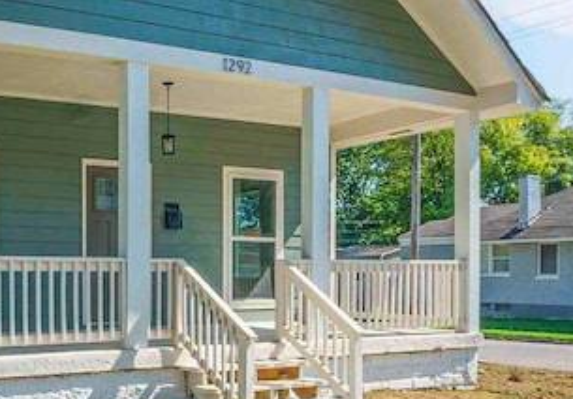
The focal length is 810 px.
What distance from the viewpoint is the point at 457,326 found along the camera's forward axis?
1047 cm

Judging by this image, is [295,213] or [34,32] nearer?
[34,32]

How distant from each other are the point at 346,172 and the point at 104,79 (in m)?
40.9

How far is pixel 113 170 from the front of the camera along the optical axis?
10.1 metres

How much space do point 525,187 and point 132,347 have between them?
24.2 metres

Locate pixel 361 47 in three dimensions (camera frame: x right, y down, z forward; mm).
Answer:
(835, -1719, 9284)

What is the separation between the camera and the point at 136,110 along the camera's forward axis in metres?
7.32

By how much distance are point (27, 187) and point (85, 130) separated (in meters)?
1.05

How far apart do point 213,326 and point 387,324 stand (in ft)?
10.3

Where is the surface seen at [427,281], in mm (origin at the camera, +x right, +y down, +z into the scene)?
(1655, 966, 10150)

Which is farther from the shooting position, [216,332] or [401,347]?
[401,347]

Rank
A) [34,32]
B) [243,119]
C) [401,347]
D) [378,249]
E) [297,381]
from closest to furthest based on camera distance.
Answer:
1. [34,32]
2. [297,381]
3. [401,347]
4. [243,119]
5. [378,249]

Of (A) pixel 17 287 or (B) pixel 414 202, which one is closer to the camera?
(A) pixel 17 287

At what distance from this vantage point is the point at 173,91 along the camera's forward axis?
372 inches

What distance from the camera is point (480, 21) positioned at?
9499 millimetres

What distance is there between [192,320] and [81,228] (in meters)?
2.87

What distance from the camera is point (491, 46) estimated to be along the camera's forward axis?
32.2 ft

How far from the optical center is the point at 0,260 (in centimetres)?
661

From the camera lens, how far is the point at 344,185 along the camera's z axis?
49625 millimetres

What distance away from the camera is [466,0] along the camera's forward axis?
30.6 feet

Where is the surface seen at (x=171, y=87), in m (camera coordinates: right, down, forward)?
(-1.32, -1.29, 9.22)

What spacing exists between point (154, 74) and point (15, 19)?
6.15ft

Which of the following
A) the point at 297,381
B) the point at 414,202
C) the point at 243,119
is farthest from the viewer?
the point at 414,202
